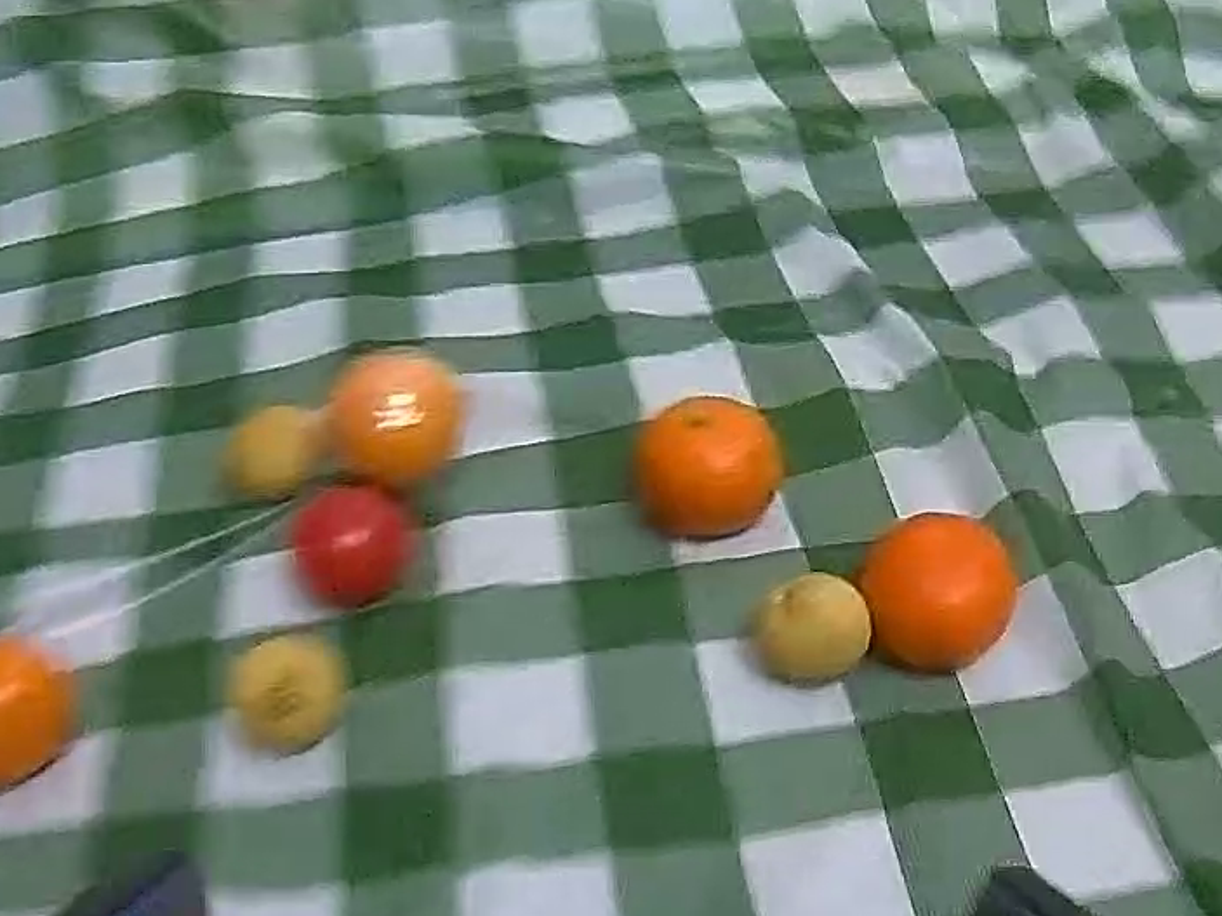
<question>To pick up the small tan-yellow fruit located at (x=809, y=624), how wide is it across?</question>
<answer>27 mm.</answer>
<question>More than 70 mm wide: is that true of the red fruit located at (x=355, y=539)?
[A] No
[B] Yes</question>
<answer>[A] No</answer>
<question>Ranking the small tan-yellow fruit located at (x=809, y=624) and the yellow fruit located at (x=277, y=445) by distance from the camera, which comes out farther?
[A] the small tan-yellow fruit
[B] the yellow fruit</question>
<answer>[B] the yellow fruit</answer>
